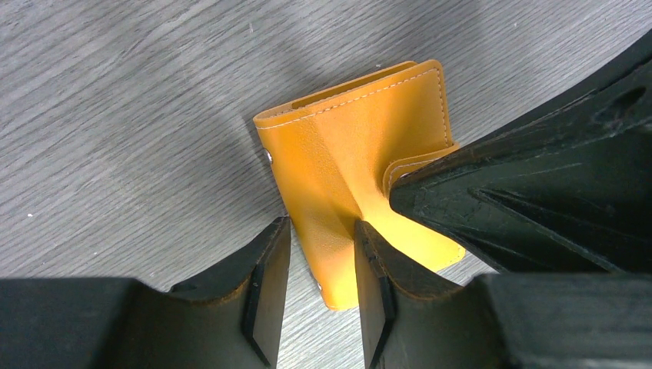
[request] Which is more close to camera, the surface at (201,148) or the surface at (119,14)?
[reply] The surface at (119,14).
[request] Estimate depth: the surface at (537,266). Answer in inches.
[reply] 4 inches.
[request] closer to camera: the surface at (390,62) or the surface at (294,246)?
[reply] The surface at (390,62).
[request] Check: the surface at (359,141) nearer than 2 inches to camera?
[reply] No.
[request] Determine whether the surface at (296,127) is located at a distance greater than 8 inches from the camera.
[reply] No.
